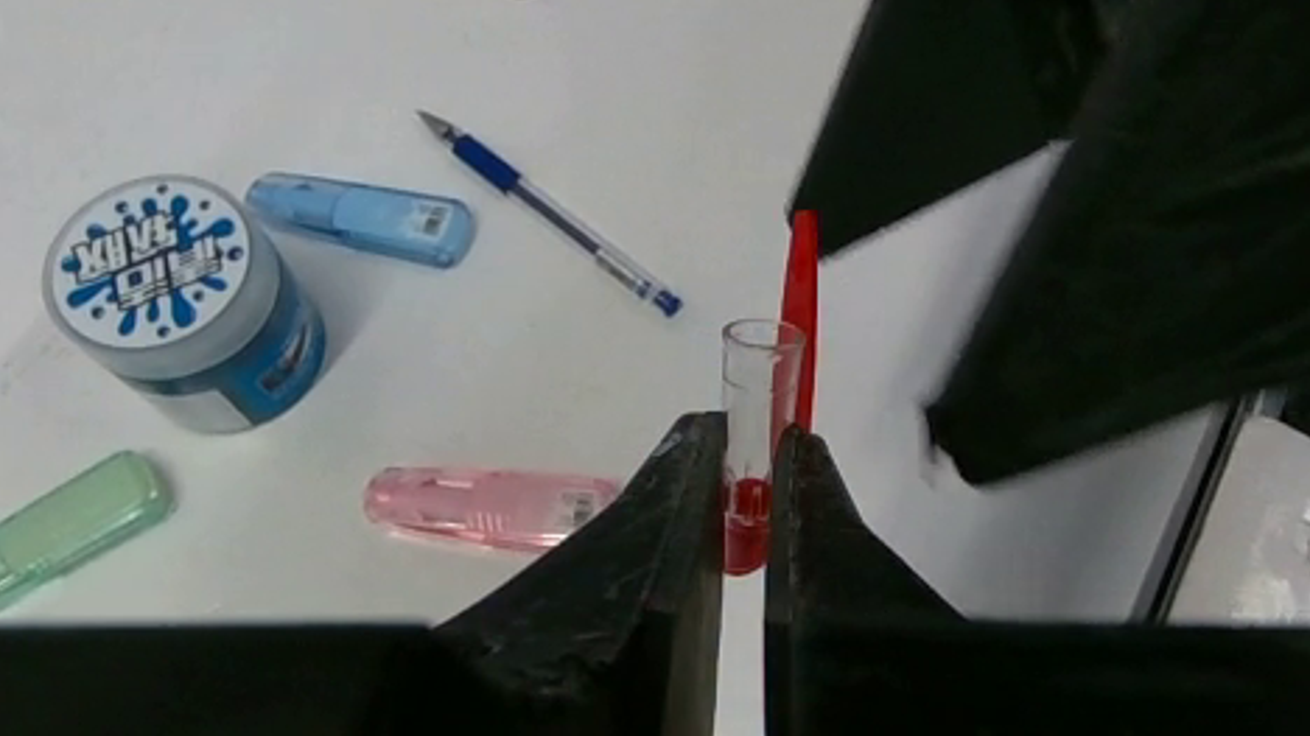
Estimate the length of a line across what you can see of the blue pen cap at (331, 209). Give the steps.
Physical span ≈ 8.7 cm
Opposite edges: (247, 193), (473, 238)
Span in the image = sqrt((473 - 247)^2 + (238 - 193)^2) = 230 px
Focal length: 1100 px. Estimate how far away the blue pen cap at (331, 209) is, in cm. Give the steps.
Depth = focal length * physical span / span in the image = 1100 * 8.7 / 230 = 41.6 cm
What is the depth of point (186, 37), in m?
0.454
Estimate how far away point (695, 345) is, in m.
0.415
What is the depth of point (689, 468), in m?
0.124
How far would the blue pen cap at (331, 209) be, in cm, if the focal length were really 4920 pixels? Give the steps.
Depth = focal length * physical span / span in the image = 4920 * 8.7 / 230 = 186.1 cm
